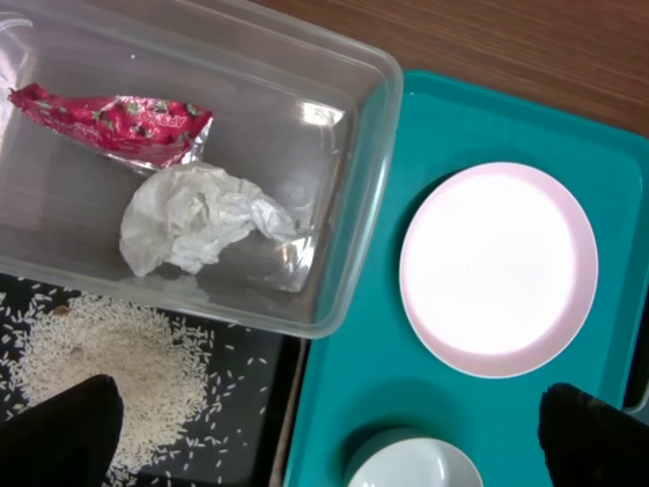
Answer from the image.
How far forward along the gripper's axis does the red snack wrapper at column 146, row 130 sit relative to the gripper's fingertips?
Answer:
Still 25.9 cm.
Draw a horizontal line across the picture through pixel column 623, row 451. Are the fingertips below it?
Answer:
No.
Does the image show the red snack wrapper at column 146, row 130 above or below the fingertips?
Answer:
In the image, the red snack wrapper at column 146, row 130 is above the fingertips.
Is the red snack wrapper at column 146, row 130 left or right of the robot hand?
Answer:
Left, judging by the image.
